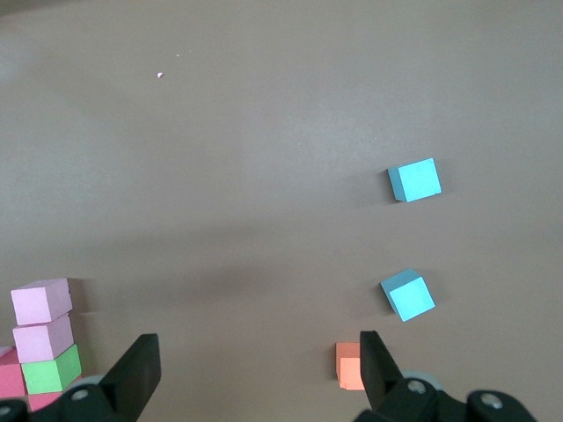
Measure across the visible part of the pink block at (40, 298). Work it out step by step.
Physical size: about 7.2 cm
Edges: (38, 281), (45, 322)
Size in the image = sqrt((45 - 38)^2 + (322 - 281)^2) = 42 px
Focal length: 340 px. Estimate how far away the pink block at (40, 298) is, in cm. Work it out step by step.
Distance = focal length * physical size / size in the image = 340 * 7.2 / 42 = 58.3 cm
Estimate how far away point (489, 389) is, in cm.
64.5
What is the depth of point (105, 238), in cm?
62.4
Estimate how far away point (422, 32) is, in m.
0.58
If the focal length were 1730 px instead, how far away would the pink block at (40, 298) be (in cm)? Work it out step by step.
Distance = focal length * physical size / size in the image = 1730 * 7.2 / 42 = 296.6 cm
